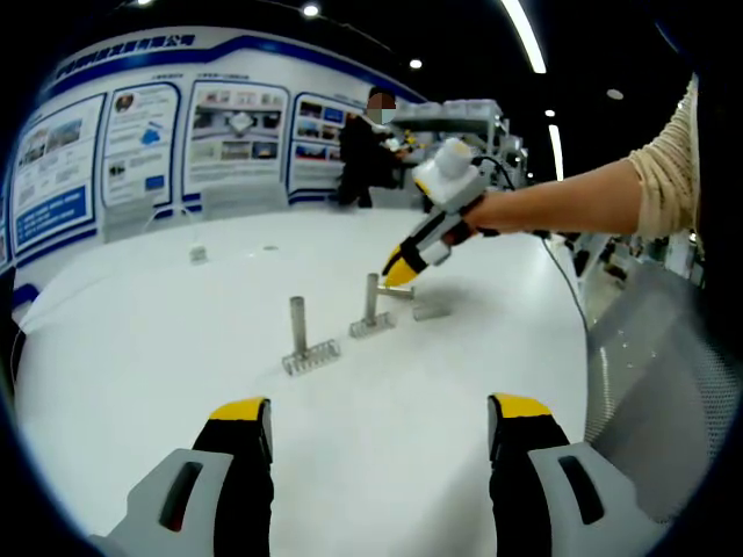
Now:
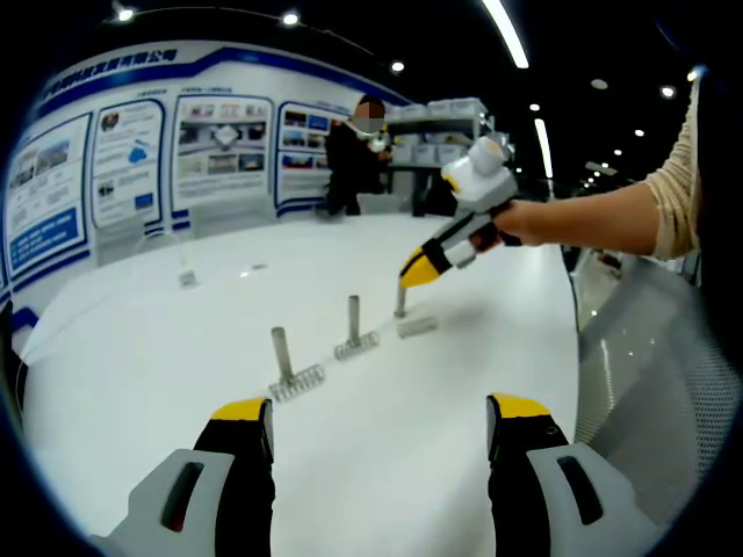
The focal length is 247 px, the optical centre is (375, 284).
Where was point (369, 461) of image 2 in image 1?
[383, 437]
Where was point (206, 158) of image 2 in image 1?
[219, 143]
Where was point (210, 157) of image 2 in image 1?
[224, 143]
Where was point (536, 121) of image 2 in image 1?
[551, 127]
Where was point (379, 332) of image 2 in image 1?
[394, 313]
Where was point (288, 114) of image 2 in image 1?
[304, 104]
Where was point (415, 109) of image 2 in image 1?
[429, 107]
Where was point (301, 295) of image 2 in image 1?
[314, 276]
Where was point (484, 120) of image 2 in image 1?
[499, 122]
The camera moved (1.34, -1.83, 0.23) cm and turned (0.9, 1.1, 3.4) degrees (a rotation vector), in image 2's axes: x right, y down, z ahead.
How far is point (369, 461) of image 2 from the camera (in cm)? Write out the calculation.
In image 1: (383, 437)
Lens distortion: too large to triangulate
Depth by eye ≈ 14.1 cm
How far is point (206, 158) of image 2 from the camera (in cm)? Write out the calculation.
In image 1: (219, 143)
Lens distortion: too large to triangulate
Depth by eye ≈ 148.5 cm
